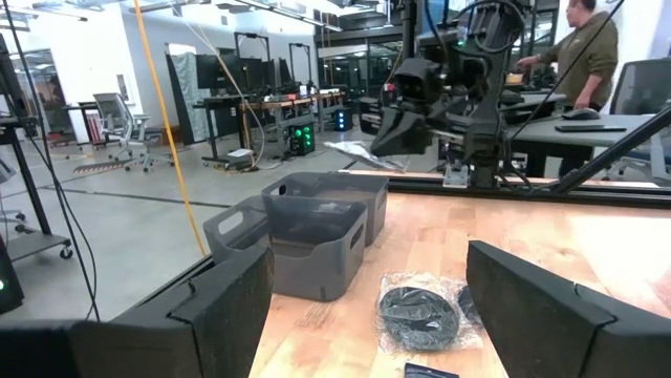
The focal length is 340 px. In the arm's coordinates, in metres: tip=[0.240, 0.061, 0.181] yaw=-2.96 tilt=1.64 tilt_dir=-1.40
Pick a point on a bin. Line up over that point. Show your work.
Bin: at (315, 231)
Spot straight below the gripper: below the picture
Error right in the picture ≈ -0.055 m
Error up in the picture ≈ 0.390 m
Picture right, in the arm's axes = (cos(yaw), sin(yaw)) = (cos(-2.96), sin(-2.96)) = (-0.984, -0.181)
Picture up, in the arm's axes = (-sin(yaw), cos(yaw)) = (0.181, -0.984)
Move = error right · picture right + error up · picture up = -0.055 · (-0.984, -0.181) + 0.390 · (0.181, -0.984) = (0.125, -0.374) m
Goal = tip + move = (0.240, 0.061) + (0.125, -0.374) = (0.365, -0.313) m
Distance to move = √(0.125² + (-0.374)²) = 0.394 m
Already lined up (within 0.02 m)? 0.394 ≥ 0.02, so no
